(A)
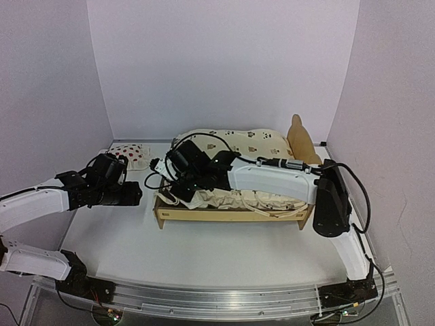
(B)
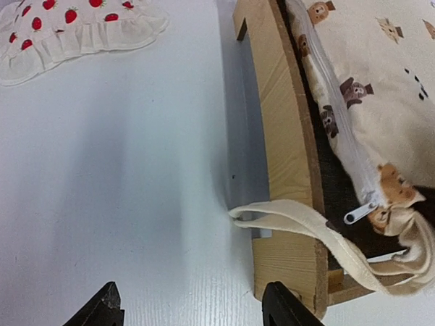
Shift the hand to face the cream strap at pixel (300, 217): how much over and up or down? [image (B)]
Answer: You'd go 6.2 cm to the right and 0.4 cm up.
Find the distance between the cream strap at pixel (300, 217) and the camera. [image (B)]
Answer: Its depth is about 13.6 cm.
